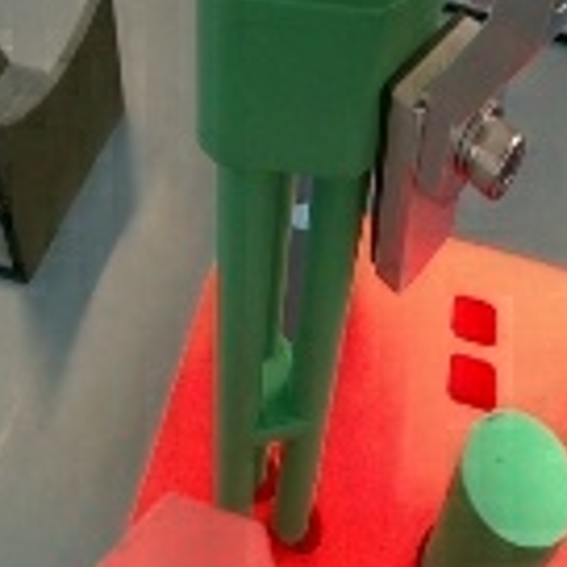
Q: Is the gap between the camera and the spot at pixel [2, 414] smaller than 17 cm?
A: Nope.
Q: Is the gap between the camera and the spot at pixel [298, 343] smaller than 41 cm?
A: Yep.
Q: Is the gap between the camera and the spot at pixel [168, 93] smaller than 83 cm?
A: Yep.
